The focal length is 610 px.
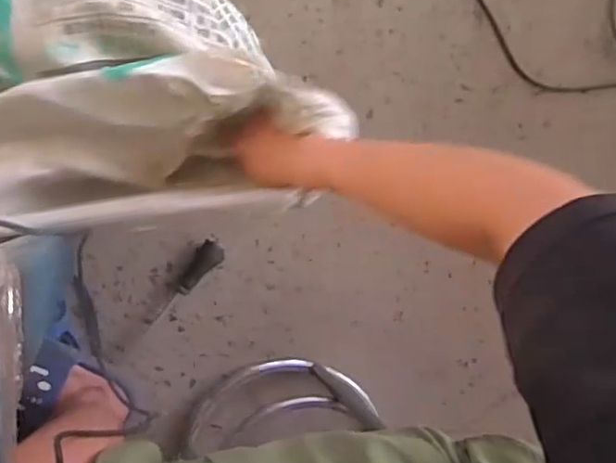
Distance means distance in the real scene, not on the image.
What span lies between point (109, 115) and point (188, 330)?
0.474 meters

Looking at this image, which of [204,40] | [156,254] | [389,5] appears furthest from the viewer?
[389,5]

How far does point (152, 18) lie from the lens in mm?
685

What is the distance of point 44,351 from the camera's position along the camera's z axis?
2.575 feet

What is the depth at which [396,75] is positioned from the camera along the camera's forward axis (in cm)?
108.1

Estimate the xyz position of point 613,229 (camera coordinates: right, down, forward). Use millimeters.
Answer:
(130, 0, 301)

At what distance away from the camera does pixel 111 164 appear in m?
0.626

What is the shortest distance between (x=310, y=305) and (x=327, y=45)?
0.441m

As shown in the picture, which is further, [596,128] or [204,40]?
[596,128]

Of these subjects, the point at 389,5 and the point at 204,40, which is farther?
the point at 389,5

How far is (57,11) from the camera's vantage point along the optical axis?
65.1 centimetres

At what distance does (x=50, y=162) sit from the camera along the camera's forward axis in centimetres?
60.2

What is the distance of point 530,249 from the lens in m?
0.328

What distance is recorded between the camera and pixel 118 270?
934 mm

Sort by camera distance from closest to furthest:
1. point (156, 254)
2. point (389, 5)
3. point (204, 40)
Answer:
point (204, 40)
point (156, 254)
point (389, 5)

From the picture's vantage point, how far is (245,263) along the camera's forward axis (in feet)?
3.185

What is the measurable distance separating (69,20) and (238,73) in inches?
8.60

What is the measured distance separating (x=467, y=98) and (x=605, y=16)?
0.995 ft

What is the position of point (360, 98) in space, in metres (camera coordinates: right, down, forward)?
(0.077, -0.217, 1.048)

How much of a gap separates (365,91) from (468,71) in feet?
0.669

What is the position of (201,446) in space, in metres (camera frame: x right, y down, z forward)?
(-0.176, 0.351, 0.965)

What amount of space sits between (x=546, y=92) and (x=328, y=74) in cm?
40.6
